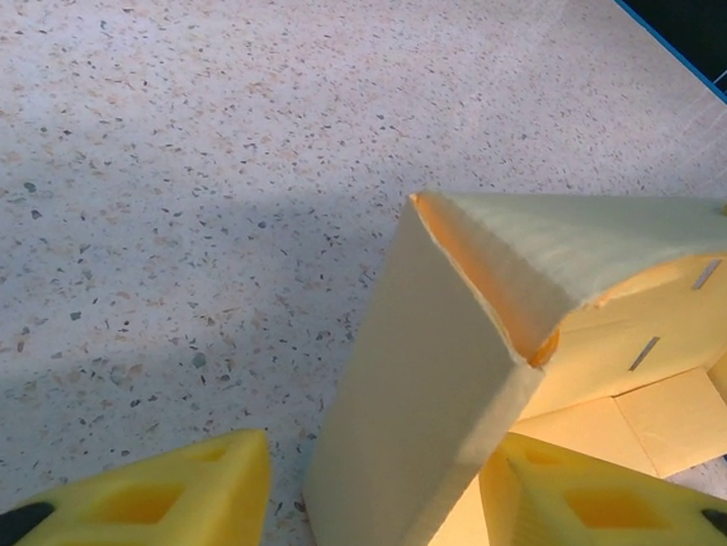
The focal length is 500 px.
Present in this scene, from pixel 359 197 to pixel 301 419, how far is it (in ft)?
0.357

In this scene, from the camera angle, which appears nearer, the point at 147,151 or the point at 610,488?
the point at 610,488

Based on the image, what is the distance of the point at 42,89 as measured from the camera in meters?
0.192

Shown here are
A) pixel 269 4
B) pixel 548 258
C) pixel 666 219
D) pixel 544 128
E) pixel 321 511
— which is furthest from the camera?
pixel 544 128

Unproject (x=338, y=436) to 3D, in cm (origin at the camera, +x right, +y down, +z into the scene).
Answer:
(-0.6, 3.9, 11.9)

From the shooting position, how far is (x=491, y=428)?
0.072 m

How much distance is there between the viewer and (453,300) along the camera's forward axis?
7.6 cm

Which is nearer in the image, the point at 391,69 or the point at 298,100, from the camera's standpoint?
the point at 298,100

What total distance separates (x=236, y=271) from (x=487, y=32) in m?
0.325

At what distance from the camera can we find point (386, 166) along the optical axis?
24.9cm

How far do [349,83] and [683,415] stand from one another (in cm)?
22.9

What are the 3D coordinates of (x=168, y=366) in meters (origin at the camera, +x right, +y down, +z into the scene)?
(-0.060, 0.029, 0.153)

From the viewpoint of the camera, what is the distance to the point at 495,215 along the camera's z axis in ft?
0.253

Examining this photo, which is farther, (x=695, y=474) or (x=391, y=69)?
(x=391, y=69)

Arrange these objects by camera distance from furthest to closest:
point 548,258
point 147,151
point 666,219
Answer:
1. point 147,151
2. point 666,219
3. point 548,258

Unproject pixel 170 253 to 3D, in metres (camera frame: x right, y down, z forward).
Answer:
(-0.068, -0.007, 0.174)

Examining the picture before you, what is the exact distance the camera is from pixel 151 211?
18.1 cm

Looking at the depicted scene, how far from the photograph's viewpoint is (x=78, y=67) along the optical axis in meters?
0.205

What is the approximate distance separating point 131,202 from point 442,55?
0.248 m

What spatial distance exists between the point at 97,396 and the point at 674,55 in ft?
2.403

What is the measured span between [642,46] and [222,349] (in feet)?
1.959

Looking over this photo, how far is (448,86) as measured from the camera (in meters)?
0.320

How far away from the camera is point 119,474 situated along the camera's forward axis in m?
0.072
